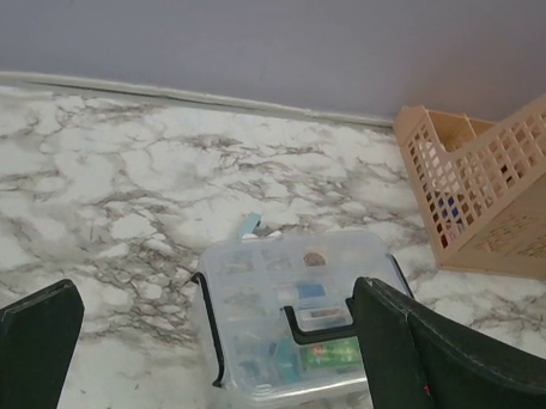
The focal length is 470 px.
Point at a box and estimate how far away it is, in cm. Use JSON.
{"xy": [271, 312], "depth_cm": 44.6}
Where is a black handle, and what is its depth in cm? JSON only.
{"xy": [201, 278], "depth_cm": 45.2}
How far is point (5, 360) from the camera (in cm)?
10.0
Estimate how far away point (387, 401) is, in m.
0.119
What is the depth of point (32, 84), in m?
0.729
